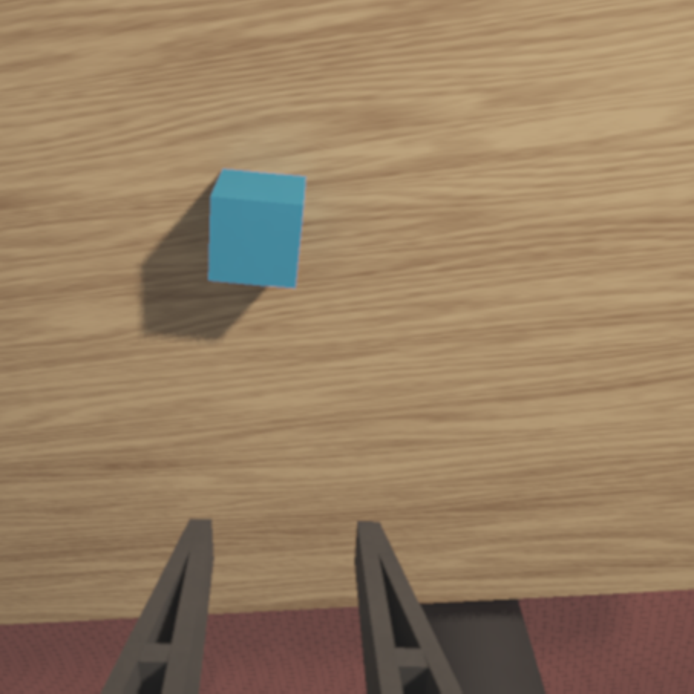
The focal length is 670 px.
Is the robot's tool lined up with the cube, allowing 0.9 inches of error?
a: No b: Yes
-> b
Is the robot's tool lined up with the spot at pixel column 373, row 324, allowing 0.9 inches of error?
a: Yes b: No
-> b
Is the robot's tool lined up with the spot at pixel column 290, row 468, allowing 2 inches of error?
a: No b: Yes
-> a
